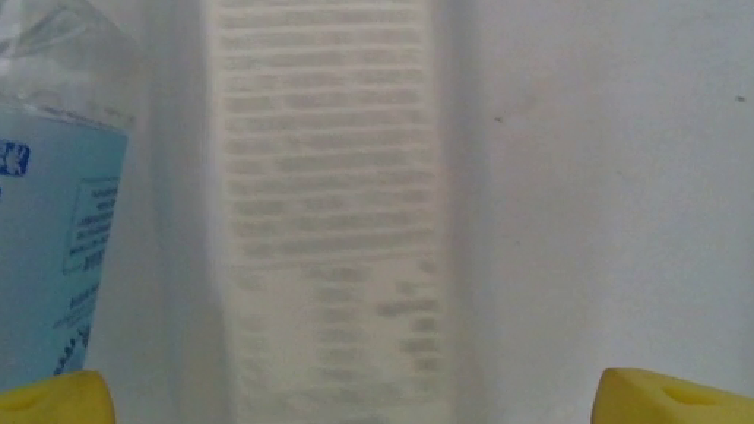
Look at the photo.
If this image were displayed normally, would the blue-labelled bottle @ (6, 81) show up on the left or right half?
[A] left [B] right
[A]
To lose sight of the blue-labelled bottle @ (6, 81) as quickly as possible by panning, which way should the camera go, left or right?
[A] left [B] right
[B]
